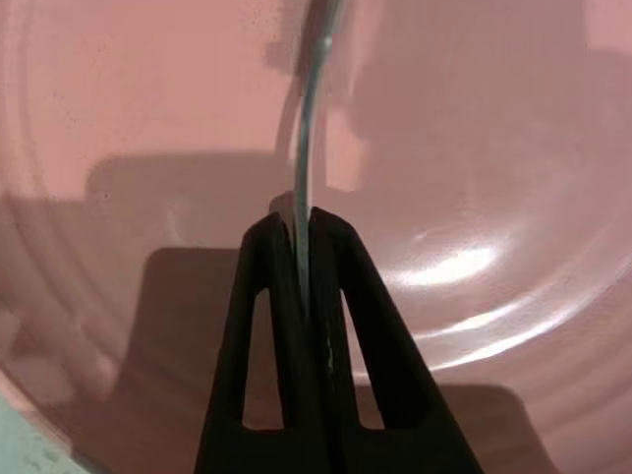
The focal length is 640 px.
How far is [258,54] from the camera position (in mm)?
139

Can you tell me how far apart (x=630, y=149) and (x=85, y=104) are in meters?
0.114

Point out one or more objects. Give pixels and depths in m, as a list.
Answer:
- thin silver fork [312,104]: 0.139 m
- pink plate [82,202]: 0.133 m

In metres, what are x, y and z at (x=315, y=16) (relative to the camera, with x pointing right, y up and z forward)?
(-0.001, 0.047, 0.140)

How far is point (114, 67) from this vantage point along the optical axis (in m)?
0.137

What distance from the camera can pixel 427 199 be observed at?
0.138m

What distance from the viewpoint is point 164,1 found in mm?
138

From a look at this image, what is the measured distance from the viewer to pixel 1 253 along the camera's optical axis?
124mm

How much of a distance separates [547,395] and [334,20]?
0.089 m

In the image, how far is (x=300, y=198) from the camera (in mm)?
134

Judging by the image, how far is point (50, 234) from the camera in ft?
0.427

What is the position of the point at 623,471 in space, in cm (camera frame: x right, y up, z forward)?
(5.5, -4.3, 12.1)

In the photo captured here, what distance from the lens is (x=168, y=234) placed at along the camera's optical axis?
135 mm
